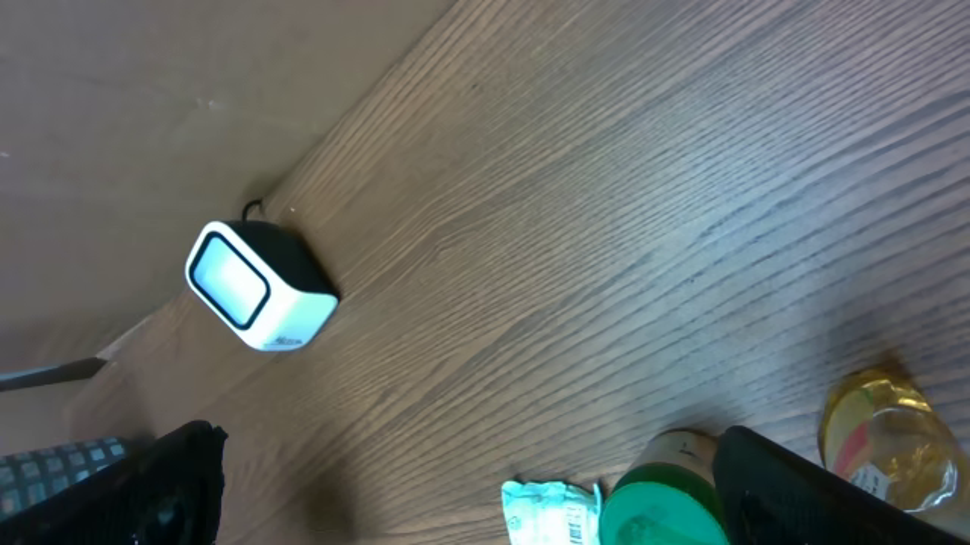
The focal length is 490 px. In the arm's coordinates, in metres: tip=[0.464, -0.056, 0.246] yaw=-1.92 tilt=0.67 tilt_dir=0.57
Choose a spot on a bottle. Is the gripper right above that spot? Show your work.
Bottle: at (887, 444)
Going straight down, the gripper lands at: (693, 313)
Gap right in the picture ≈ 0.088 m
Gap up in the picture ≈ -0.040 m
Picture right, in the arm's axes = (cos(yaw), sin(yaw)) = (cos(-1.92), sin(-1.92)) = (-0.342, -0.940)
Picture up, in the arm's axes = (-sin(yaw), cos(yaw)) = (0.940, -0.342)
Move = gap right × picture right + gap up × picture up = 0.088 × (-0.342, -0.940) + (-0.040) × (0.940, -0.342) = (-0.068, -0.069) m
New position = tip + move = (0.464, -0.056) + (-0.068, -0.069) = (0.396, -0.125) m
Length of the move = √((-0.068)² + (-0.069)²) = 0.097 m
Lined up (within 0.02 m)? 0.097 ≥ 0.02, so no
